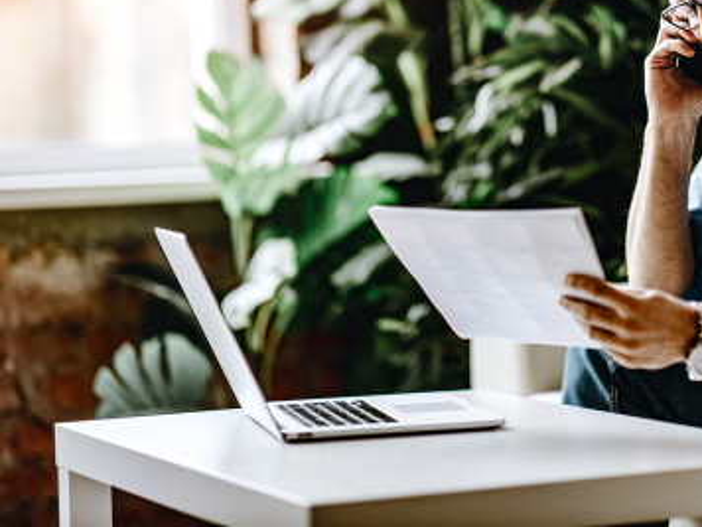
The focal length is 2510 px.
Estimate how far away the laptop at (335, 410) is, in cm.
252.0
